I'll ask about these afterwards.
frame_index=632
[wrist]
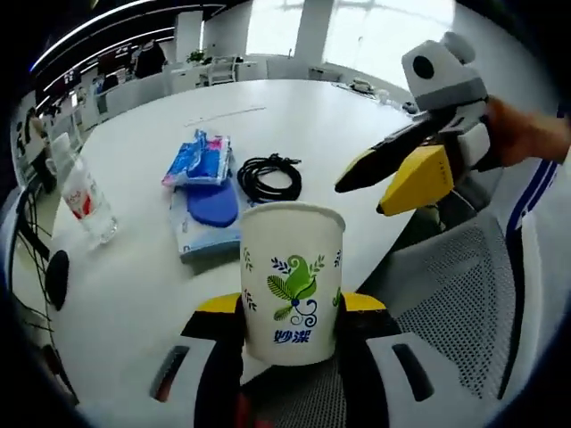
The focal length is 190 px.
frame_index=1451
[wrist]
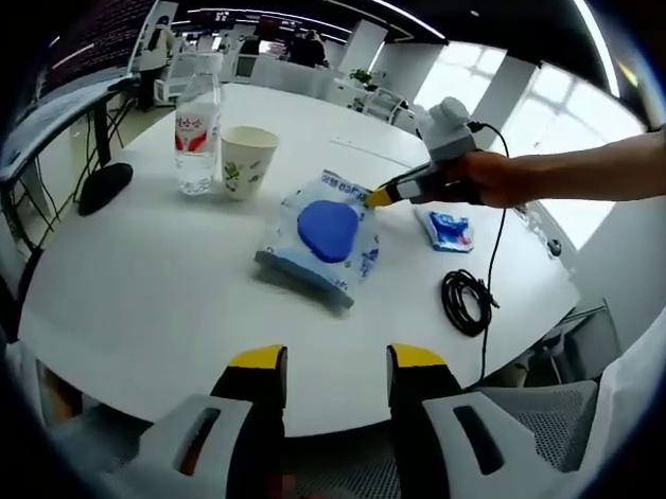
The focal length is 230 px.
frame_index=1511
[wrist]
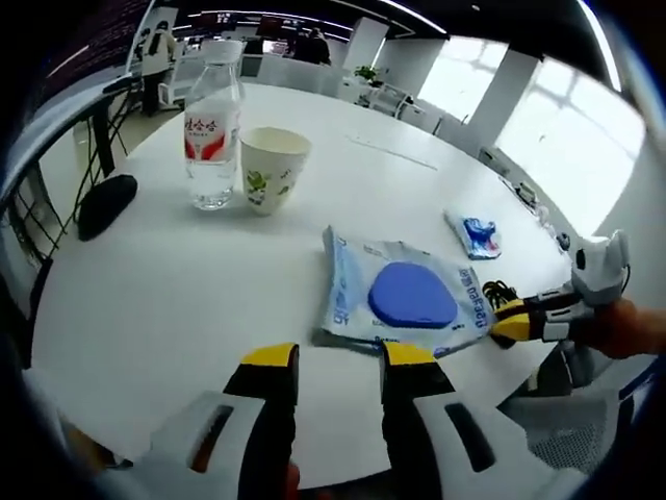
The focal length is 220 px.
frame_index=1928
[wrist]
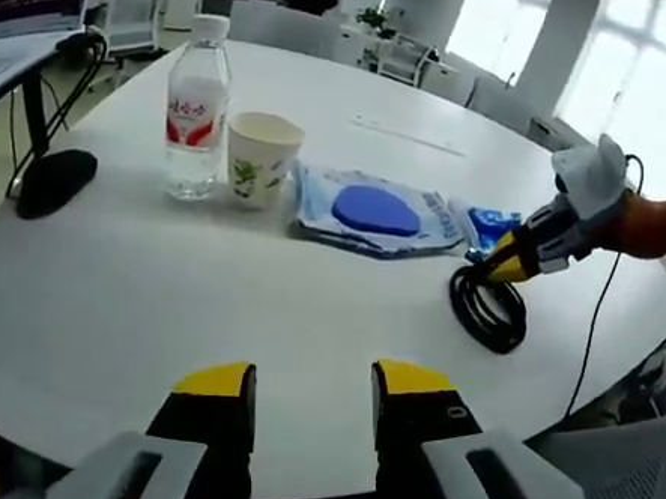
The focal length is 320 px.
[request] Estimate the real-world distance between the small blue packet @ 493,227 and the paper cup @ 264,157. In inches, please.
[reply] 12.8
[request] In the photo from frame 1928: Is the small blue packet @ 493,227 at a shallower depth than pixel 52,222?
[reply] No
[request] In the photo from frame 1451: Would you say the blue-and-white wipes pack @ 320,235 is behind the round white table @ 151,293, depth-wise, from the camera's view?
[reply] Yes
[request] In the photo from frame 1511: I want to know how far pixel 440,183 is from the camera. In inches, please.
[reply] 19.9
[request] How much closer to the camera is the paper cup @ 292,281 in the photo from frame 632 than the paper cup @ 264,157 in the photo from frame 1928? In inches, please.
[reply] 7.1
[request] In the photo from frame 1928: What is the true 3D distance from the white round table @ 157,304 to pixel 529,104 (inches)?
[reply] 141.6
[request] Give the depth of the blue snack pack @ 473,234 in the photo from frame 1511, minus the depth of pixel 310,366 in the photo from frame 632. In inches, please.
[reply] 7.8
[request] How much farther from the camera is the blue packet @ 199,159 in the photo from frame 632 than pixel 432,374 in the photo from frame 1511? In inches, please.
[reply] 7.8
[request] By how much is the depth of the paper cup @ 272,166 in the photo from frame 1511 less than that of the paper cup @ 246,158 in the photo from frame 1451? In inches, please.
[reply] 1.4
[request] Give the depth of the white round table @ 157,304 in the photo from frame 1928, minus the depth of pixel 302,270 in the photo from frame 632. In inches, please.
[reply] 4.8
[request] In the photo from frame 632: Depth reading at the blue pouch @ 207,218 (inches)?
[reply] 9.1
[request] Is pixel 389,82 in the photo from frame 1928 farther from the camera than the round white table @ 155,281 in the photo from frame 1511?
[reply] Yes
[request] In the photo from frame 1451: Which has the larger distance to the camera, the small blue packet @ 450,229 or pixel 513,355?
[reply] small blue packet @ 450,229
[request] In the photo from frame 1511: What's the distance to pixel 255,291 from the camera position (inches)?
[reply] 6.8
